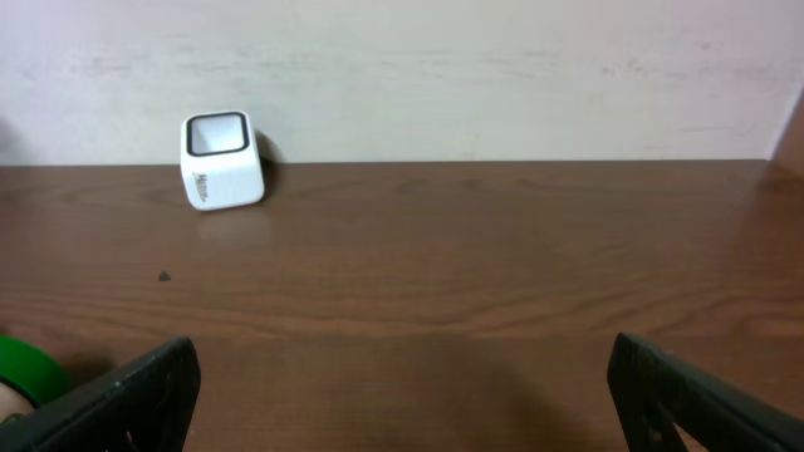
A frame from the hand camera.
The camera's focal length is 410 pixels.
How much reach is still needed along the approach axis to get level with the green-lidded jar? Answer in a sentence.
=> Looking down the gripper's axis, the fingertips are behind the green-lidded jar by 10.1 centimeters.
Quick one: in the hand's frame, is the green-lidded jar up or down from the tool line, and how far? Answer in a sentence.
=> The vertical component of the green-lidded jar's offset from the gripper axis, in the wrist image, is 10.9 centimeters down.
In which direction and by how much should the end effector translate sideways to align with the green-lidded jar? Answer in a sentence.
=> Centering the tool tip on the green-lidded jar calls for a sideways translation of 21.1 centimeters left.
